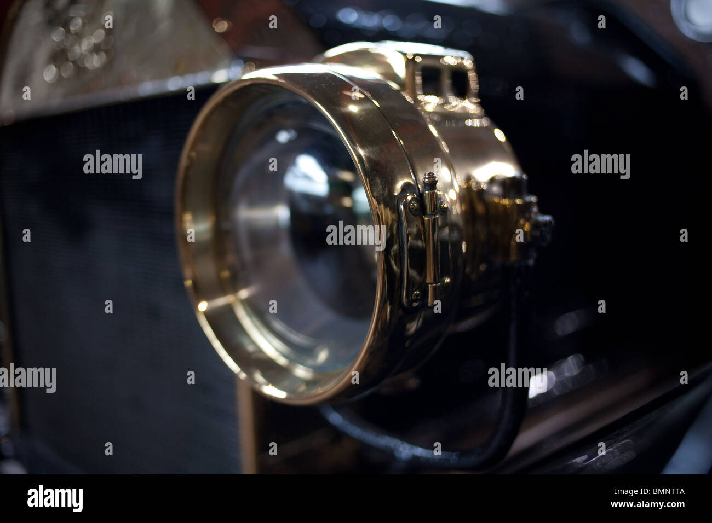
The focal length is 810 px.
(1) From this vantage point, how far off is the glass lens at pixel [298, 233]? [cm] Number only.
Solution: 58.9
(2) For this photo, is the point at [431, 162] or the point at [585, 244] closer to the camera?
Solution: point at [431, 162]
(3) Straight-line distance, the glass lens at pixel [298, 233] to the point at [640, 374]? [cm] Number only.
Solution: 48.0
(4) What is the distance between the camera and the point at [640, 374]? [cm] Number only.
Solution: 88.3
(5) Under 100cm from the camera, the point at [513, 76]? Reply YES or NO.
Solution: YES
